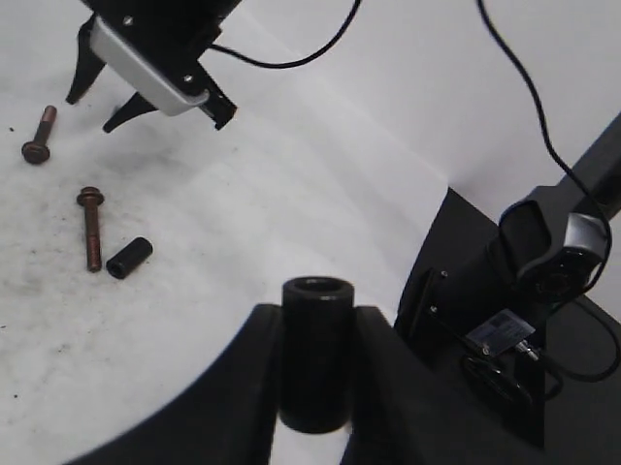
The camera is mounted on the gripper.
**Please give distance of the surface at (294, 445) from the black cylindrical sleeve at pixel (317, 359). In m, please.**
The distance is about 0.276 metres.

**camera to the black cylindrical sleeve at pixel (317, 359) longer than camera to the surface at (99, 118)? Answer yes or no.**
no

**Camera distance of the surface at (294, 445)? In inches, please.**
It's roughly 13.7 inches from the lens.

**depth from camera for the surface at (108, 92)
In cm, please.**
50.0 centimetres from the camera.

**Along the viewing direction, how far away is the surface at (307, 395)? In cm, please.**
Somewhere near 10.8 centimetres.

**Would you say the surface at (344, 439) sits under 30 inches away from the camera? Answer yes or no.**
yes

